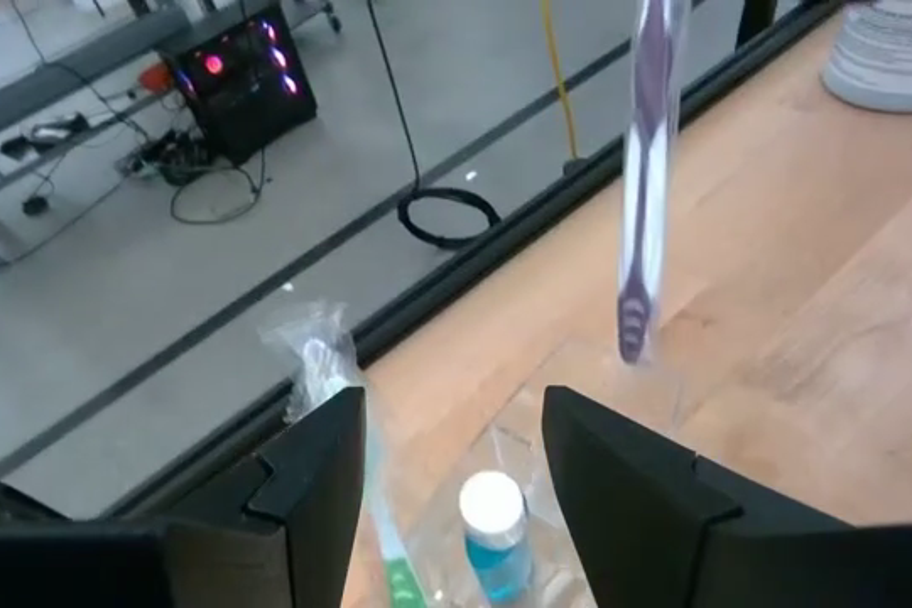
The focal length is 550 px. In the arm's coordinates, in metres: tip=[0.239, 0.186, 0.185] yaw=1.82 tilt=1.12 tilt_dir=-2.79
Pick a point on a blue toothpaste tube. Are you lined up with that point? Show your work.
Blue toothpaste tube: at (490, 517)
Spot straight below the gripper: below the image
Error right in the image: about 0.001 m
Error up in the image: about 0.015 m
Image right, in the arm's axes = (cos(yaw), sin(yaw)) = (cos(1.82), sin(1.82)) = (-0.247, 0.969)
Image up, in the arm's axes = (-sin(yaw), cos(yaw)) = (-0.969, -0.247)
Move = error right * image right + error up * image up = 0.001 * (-0.247, 0.969) + 0.015 * (-0.969, -0.247) = (-0.015, -0.003) m
Goal = tip + move = (0.239, 0.186) + (-0.015, -0.003) = (0.224, 0.183) m
Distance to move = sqrt((-0.015)^2 + (-0.003)^2) = 0.015 m
Lined up (within 0.02 m)? 0.015 < 0.02, so yes
